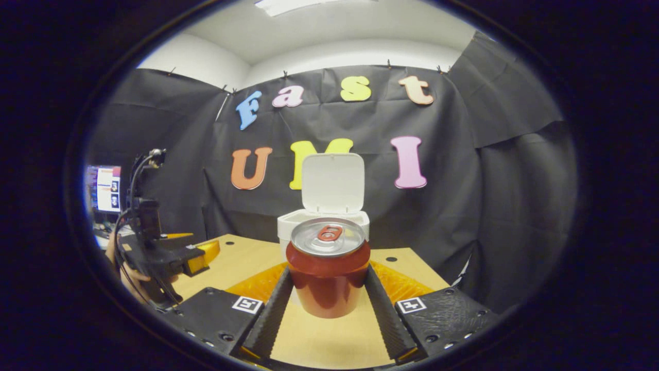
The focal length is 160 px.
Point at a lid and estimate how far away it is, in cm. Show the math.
Pixel: (332, 170)
Opposite edges: (301, 183), (364, 183)
Size in the image = 364 − 301 = 63 px
Physical size ≈ 19.5 cm
Depth = focal length × physical size / size in the image = 160 × 19.5 / 63 = 49.5 cm
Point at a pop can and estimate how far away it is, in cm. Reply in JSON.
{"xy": [328, 249], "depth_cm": 10.8}
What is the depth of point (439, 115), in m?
0.683
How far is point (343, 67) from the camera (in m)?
0.845
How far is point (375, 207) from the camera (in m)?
0.793
